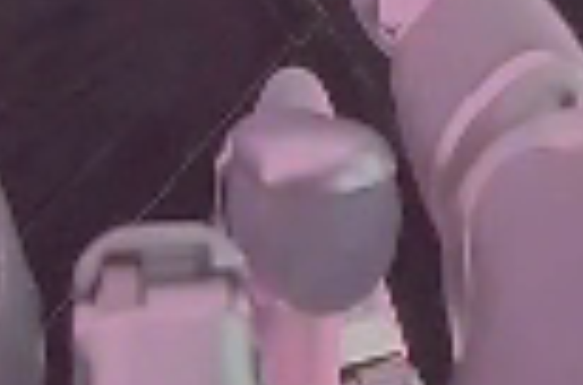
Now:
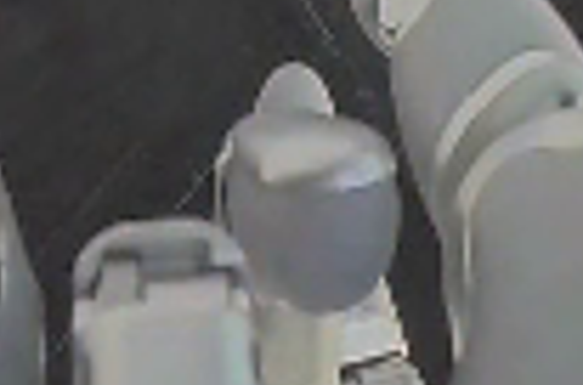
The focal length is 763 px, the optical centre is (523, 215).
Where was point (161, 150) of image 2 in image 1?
[155, 122]
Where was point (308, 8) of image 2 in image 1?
out of view
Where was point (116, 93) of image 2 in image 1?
[108, 68]
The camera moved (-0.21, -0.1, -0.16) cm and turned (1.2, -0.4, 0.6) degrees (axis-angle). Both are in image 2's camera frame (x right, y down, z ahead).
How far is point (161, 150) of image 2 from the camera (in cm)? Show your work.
In image 1: (155, 122)
Lens distortion: too large to triangulate
Depth by eye ≈ 86.3 cm
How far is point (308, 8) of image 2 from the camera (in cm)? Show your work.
In image 1: out of view, so can't triangulate
Depth by eye ≈ 98.0 cm
